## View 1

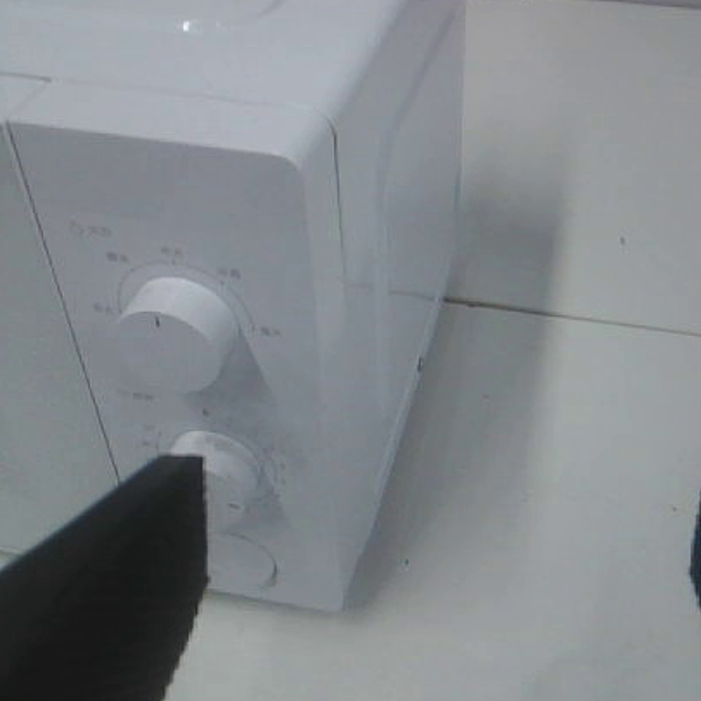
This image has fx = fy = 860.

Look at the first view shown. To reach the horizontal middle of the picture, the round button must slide right.
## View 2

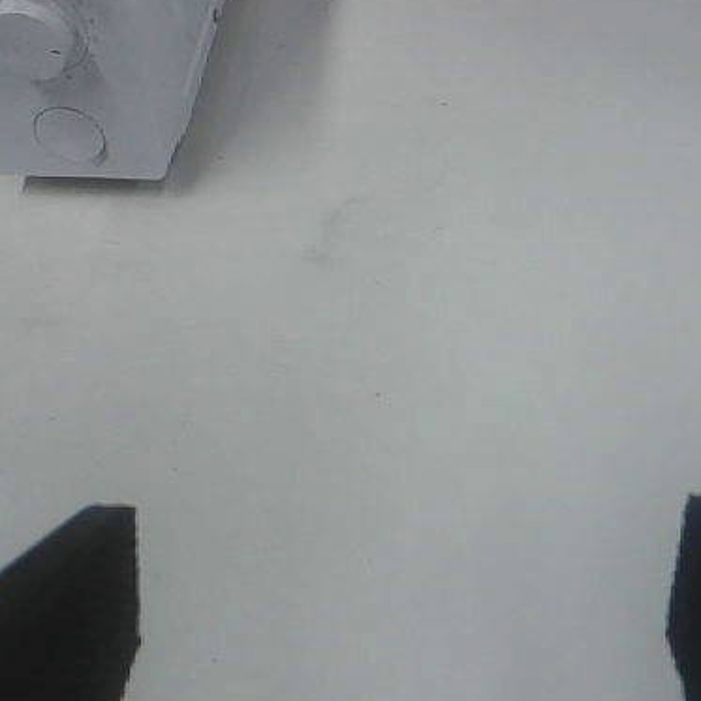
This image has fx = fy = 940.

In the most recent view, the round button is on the left.
